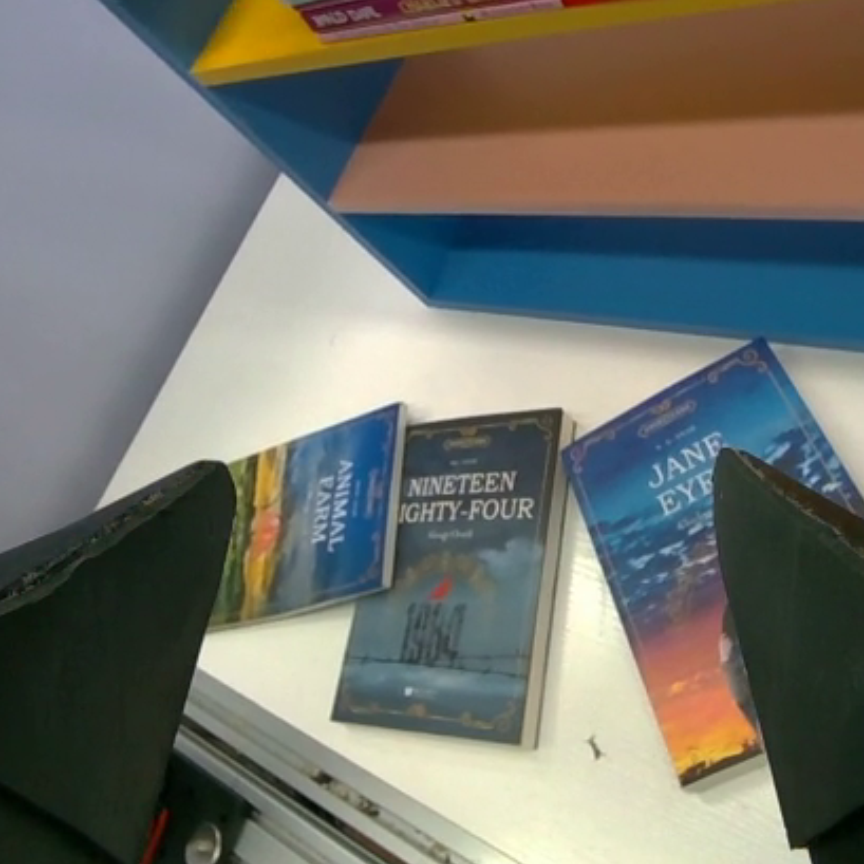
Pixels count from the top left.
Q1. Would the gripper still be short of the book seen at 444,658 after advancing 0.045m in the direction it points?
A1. yes

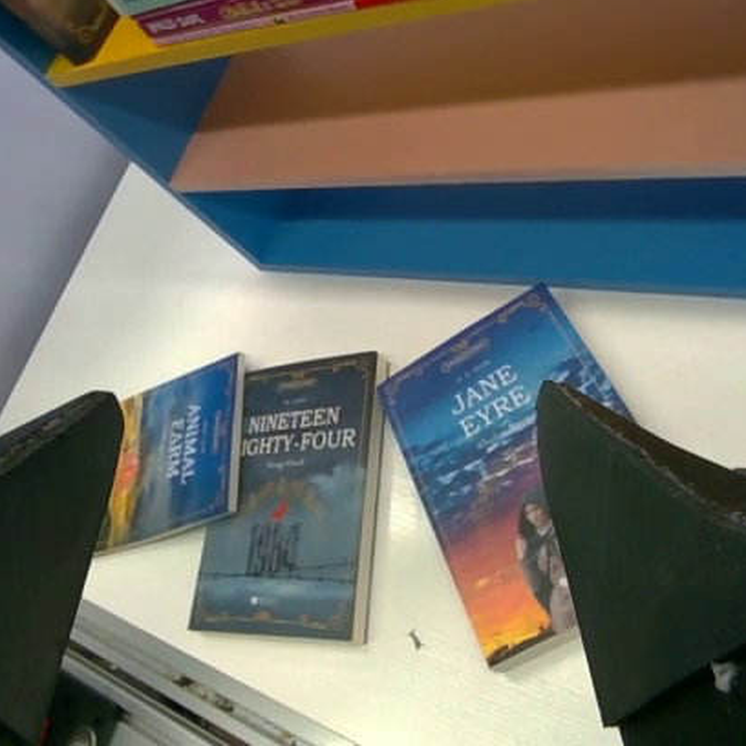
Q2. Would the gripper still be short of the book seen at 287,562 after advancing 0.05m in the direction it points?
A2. yes

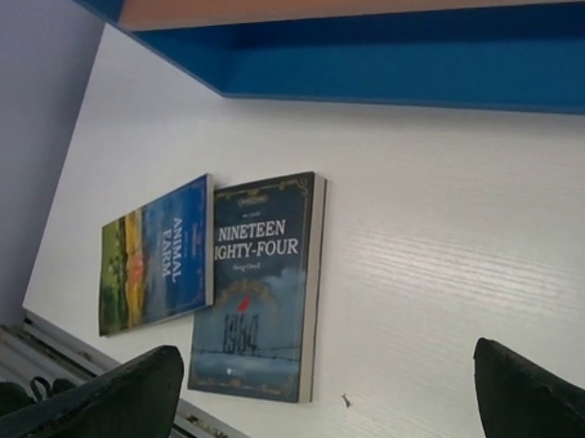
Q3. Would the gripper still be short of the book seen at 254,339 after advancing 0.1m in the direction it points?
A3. yes

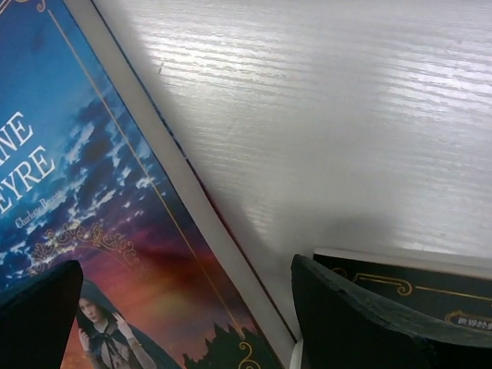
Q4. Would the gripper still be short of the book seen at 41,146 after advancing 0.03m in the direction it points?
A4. yes

